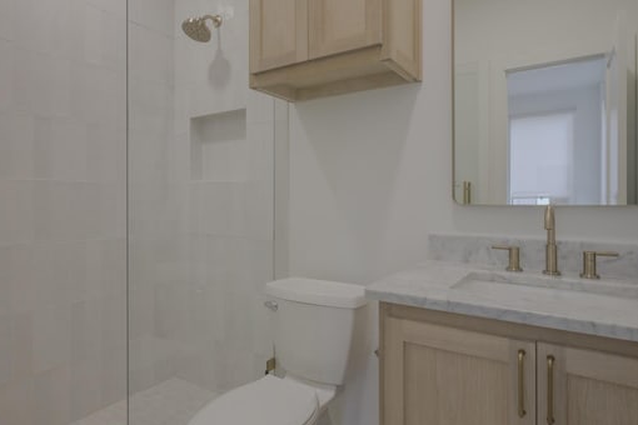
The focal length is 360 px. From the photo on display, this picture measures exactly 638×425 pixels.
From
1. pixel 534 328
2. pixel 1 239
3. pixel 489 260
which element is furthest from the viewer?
pixel 1 239

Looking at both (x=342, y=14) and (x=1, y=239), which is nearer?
(x=342, y=14)

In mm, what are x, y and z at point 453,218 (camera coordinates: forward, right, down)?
(1419, 533, 23)

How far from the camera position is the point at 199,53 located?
1.81 m

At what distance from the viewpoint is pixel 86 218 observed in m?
1.94

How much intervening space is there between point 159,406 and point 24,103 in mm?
1523

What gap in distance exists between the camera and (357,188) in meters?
1.62

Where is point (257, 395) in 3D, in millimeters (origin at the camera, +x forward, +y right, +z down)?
(1268, -216, 644)

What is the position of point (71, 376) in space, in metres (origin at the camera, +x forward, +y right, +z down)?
(1.87, -1.26, 0.84)

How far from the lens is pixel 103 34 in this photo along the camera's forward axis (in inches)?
78.9

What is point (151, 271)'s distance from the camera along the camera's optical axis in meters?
1.59

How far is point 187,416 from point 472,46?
1960 mm

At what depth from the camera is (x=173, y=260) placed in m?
1.68

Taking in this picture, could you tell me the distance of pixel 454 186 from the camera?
141 centimetres

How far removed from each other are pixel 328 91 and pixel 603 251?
121cm

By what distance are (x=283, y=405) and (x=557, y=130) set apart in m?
1.33

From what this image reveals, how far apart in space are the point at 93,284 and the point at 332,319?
1.40m

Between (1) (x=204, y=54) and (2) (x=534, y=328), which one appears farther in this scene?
(1) (x=204, y=54)

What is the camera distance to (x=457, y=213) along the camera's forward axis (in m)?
1.41

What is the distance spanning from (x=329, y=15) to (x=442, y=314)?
1.07m

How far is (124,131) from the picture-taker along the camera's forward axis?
6.92 ft

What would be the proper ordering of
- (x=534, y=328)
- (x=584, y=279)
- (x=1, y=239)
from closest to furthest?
(x=534, y=328)
(x=584, y=279)
(x=1, y=239)

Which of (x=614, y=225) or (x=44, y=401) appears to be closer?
(x=614, y=225)
